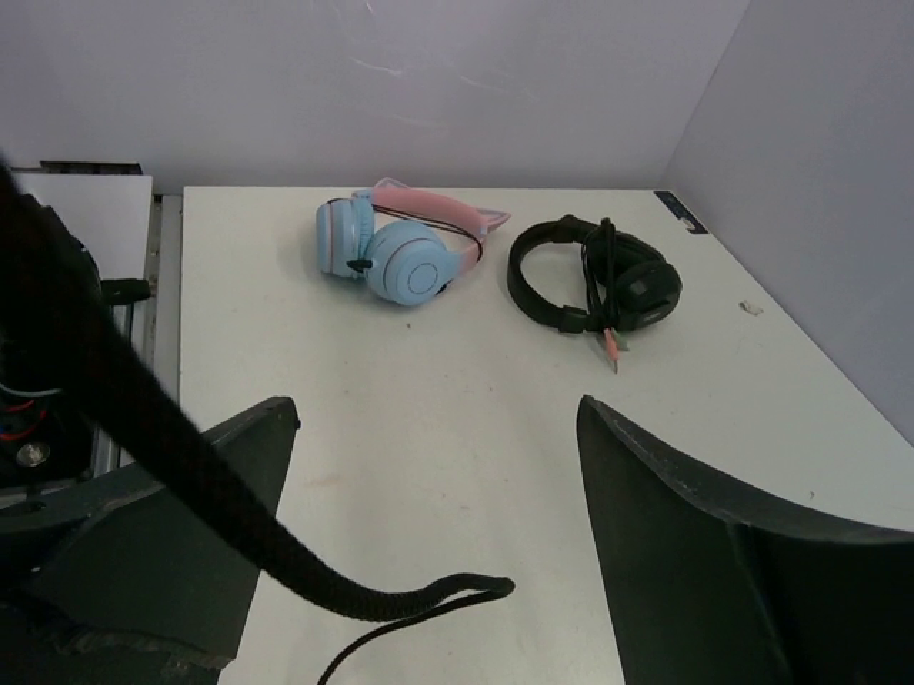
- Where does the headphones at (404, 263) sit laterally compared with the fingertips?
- 4.5 cm to the left
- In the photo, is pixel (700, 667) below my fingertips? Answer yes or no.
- yes
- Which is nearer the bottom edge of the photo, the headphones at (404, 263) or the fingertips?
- the fingertips
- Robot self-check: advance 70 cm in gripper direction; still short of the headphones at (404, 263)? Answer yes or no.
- no
